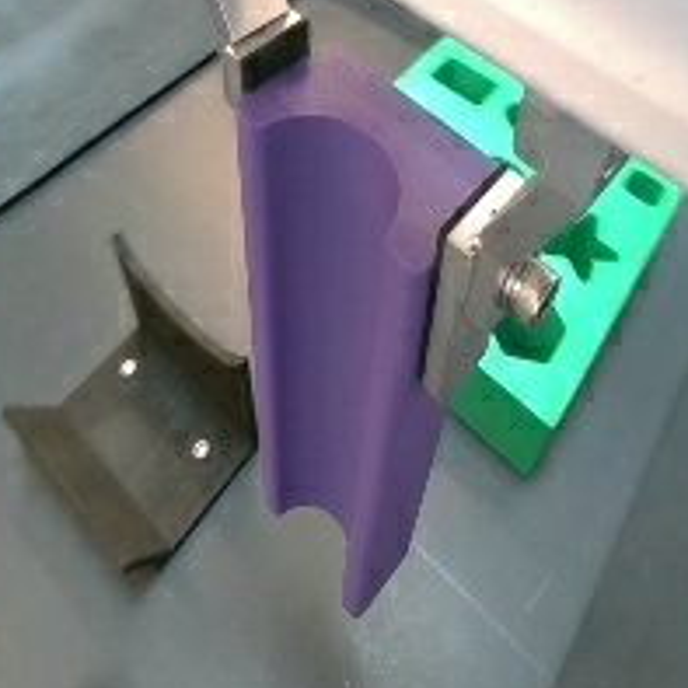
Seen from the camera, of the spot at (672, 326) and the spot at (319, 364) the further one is the spot at (672, 326).
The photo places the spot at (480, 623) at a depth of 318 mm.
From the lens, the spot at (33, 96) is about 475 mm away.
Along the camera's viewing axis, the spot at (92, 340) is 402 mm out.
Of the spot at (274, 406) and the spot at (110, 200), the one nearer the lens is the spot at (274, 406).
